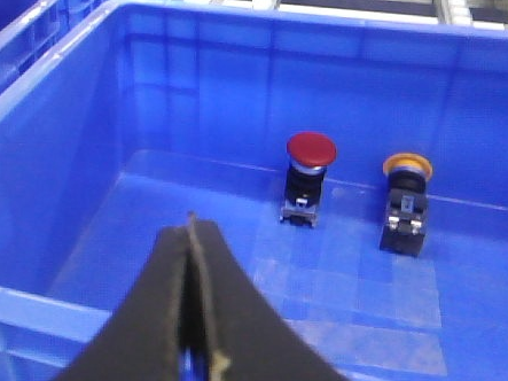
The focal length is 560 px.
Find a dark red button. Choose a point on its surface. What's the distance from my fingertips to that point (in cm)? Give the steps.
Where the fingertips would meet: at (189, 265), depth: about 11.7 cm
Dark red button: at (312, 148), depth: about 42.7 cm
Ahead = object depth - fingertip depth = 42.7 - 11.7 = 31.0 cm
Right of the fingertips: about 9.5 cm
Down from the fingertips: about -0.5 cm
Distance = sqrt(ahead^2 + right^2 + down^2) = sqrt(31.0^2 + 9.5^2 + (-0.5)^2) = 32.4 cm
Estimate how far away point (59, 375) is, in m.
0.067
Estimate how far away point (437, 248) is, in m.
0.435
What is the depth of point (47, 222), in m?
0.392
